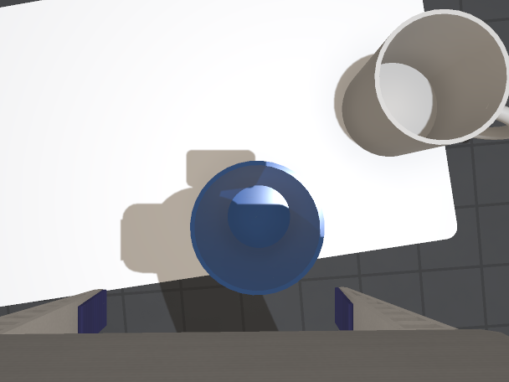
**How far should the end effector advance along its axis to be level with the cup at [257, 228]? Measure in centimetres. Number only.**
13.8

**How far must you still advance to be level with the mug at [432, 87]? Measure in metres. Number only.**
0.131

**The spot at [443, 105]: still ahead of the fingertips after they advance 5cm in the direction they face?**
Yes.

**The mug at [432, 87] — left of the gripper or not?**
No.

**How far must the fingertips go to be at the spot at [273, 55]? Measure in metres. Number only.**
0.228

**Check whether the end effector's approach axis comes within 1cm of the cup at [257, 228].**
No.

